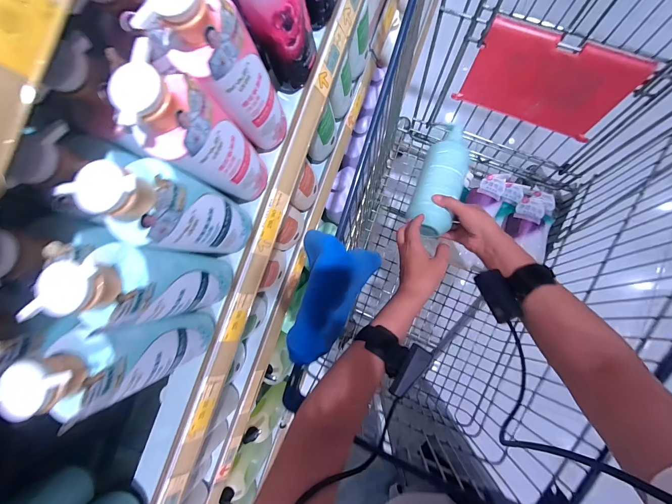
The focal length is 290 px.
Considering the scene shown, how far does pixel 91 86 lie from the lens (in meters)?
0.265

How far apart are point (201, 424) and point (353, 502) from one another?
286 millimetres

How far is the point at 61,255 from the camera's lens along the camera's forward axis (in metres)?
0.262

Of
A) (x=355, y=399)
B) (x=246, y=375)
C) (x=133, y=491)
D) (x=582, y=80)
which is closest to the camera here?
(x=355, y=399)

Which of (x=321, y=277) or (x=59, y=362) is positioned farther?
(x=321, y=277)

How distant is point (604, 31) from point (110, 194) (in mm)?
694

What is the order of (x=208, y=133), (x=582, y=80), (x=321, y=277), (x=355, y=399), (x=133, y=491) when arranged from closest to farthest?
(x=208, y=133) < (x=355, y=399) < (x=321, y=277) < (x=133, y=491) < (x=582, y=80)

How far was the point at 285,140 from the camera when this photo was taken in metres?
0.467

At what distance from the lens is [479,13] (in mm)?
492

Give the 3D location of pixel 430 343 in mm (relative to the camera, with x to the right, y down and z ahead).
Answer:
(228, 222, 713)

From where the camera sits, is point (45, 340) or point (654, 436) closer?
point (654, 436)

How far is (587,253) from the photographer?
1.844 feet

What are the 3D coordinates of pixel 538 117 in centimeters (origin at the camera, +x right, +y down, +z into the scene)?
(41.6, -27.5, 60.3)

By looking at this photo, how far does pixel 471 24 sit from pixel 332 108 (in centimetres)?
30.1

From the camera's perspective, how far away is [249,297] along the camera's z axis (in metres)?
0.486

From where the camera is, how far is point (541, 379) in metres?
0.509

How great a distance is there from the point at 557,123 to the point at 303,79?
51.6 cm

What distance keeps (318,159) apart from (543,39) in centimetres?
47.9

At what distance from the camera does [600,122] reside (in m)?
0.558

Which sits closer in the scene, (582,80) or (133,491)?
(133,491)

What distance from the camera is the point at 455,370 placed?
697 mm

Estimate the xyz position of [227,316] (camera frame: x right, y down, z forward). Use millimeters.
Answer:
(-171, 103, 465)

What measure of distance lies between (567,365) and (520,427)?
0.252 metres
